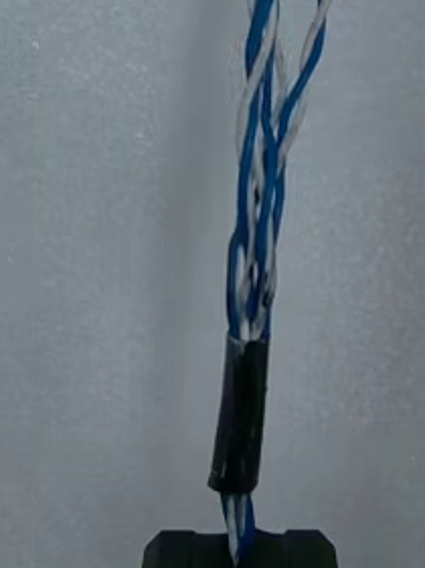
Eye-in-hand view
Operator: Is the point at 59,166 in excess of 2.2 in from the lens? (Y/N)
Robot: Y.
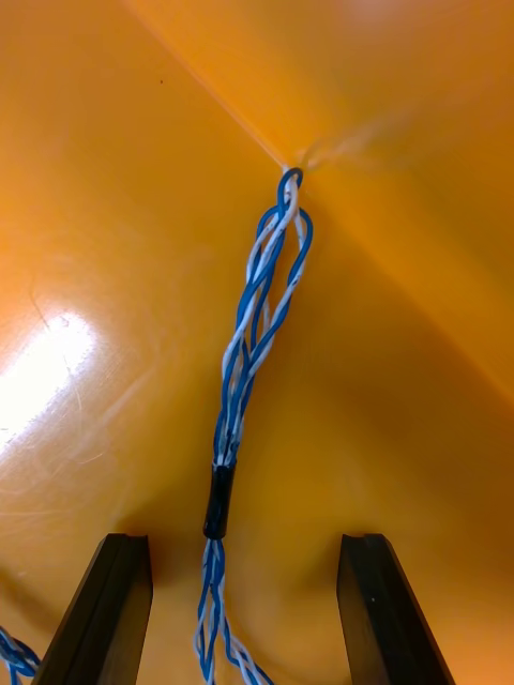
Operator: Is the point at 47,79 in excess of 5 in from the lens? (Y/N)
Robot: N.
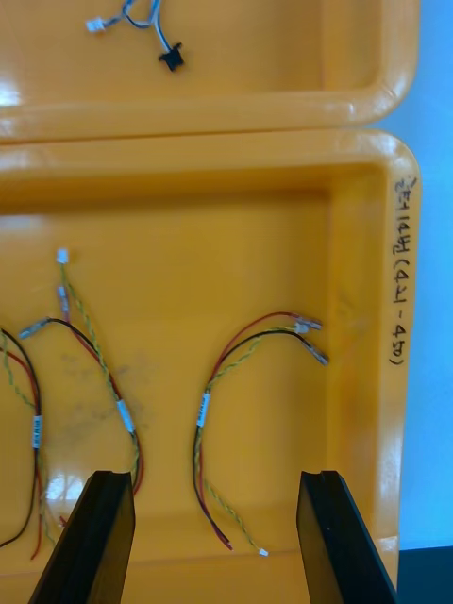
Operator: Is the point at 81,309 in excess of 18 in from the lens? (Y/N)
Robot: N.
